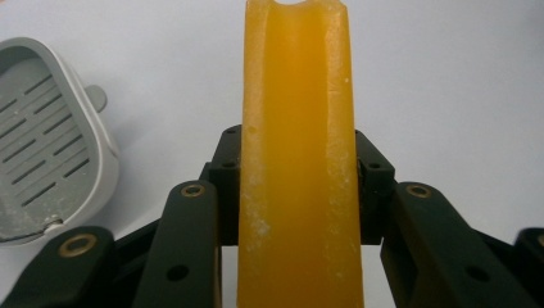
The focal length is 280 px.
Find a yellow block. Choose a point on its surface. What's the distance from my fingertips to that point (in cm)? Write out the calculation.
Where the fingertips would meet: pixel (284, 142), depth ≈ 10.8 cm
Yellow block: pixel (299, 272), depth ≈ 7.1 cm
Ahead = object depth - fingertip depth = 7.1 - 10.8 = -3.7 cm
Right of the fingertips ≈ 0.2 cm
Down from the fingertips ≈ 3.5 cm
Straight-line distance = √(ahead² + right² + down²) = √((-3.7)² + 0.2² + 3.5²) = 5.1 cm
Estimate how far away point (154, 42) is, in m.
0.24
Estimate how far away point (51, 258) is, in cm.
5.4
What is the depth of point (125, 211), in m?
0.20
